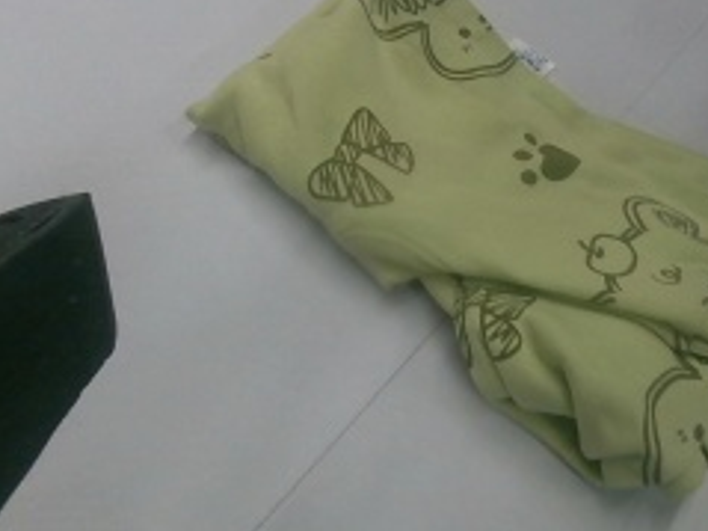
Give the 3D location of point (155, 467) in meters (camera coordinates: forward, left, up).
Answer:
(0.201, 0.062, -0.063)

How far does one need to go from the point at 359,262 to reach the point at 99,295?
6.10 inches

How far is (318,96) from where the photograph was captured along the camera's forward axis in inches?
9.65

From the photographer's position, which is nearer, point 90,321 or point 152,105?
point 90,321

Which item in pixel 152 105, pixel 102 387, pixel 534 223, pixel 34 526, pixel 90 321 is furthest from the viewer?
pixel 152 105

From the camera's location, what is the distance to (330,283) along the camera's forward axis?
0.790 ft

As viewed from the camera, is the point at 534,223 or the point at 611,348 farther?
the point at 534,223

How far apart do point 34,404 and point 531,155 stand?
216 mm

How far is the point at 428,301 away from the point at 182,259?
9.2 cm

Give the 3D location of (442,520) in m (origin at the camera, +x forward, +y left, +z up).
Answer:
(0.203, -0.029, -0.082)

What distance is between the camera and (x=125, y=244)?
9.41 inches

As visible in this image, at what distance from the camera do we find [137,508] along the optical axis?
0.639 ft

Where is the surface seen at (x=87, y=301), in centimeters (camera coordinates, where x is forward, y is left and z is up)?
(8.2, 3.3, -0.5)

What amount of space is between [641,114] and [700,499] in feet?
0.59

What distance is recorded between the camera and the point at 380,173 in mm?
236

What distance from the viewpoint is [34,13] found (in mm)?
290

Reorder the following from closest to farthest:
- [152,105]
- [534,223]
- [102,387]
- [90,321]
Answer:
[90,321], [102,387], [534,223], [152,105]

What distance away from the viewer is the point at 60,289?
0.252ft

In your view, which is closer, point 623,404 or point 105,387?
point 623,404

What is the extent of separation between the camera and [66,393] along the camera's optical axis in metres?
0.08

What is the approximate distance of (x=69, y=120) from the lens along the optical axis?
0.26 m

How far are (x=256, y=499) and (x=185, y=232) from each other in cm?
10.1

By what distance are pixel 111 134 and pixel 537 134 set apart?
172mm
